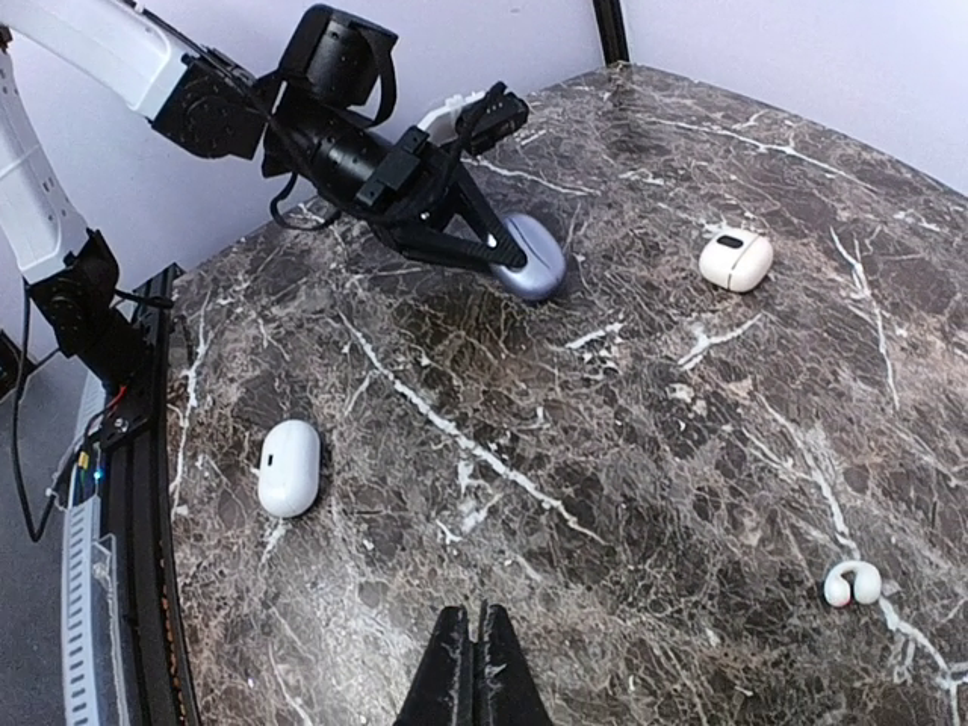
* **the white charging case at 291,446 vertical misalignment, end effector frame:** down 8.8 centimeters
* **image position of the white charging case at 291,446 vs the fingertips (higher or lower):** higher
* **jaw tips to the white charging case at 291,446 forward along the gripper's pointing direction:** 18.8 centimeters
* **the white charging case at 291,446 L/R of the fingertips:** left
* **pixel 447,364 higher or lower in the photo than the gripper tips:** higher
